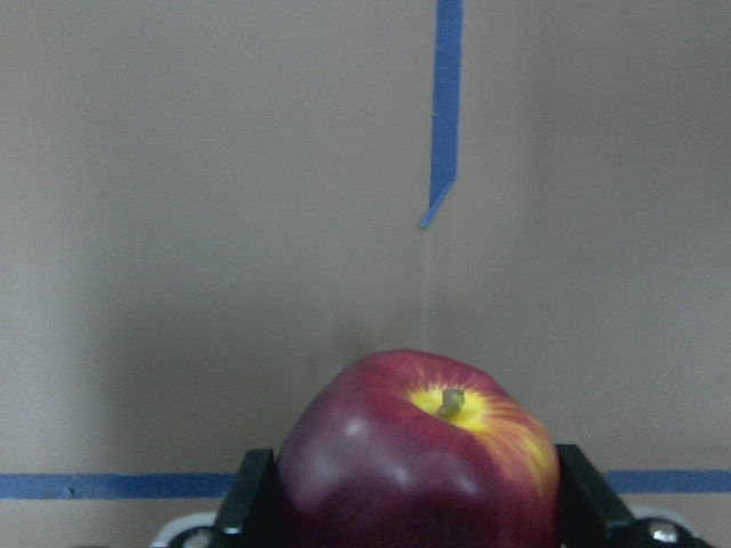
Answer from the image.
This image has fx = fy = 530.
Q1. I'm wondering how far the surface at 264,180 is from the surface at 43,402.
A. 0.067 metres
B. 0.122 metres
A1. B

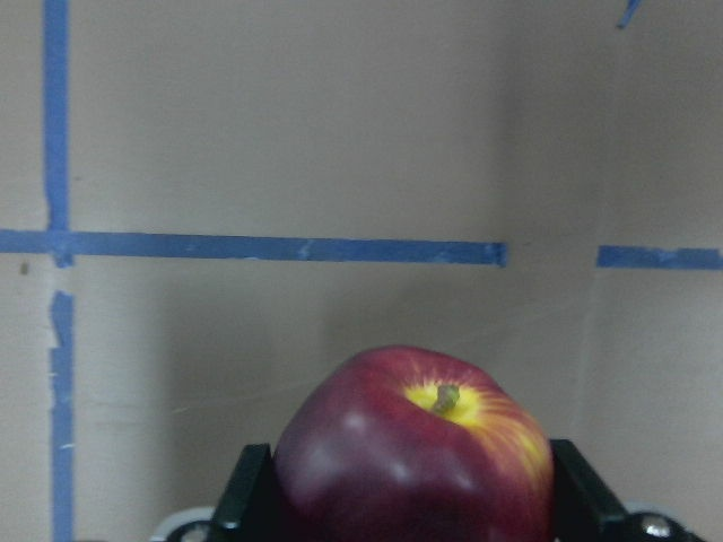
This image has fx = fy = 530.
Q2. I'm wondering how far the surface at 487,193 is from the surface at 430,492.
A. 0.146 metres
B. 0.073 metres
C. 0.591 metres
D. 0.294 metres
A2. A

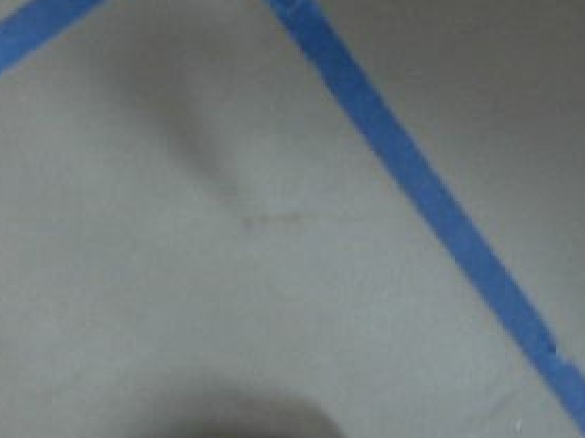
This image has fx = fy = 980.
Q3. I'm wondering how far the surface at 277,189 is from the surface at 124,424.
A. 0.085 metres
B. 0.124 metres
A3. A

